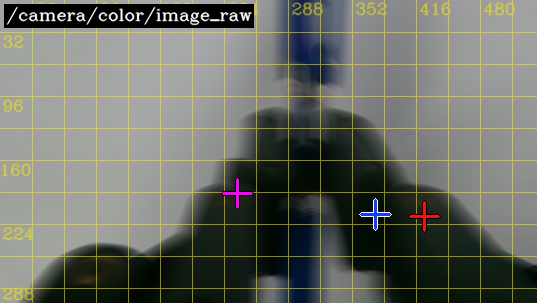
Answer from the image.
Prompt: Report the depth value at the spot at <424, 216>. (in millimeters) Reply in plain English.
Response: The spot at <424, 216> has a depth from the camera of 70 mm.

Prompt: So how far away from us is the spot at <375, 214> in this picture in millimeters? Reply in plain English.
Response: The spot at <375, 214> has a depth from the camera of 80 mm.

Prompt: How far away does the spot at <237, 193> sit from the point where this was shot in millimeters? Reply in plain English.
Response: The spot at <237, 193> sits 77 mm from the camera.

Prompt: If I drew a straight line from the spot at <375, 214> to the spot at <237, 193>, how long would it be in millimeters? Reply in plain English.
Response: The actual distance between the spot at <375, 214> and the spot at <237, 193> is close to 30 mm.

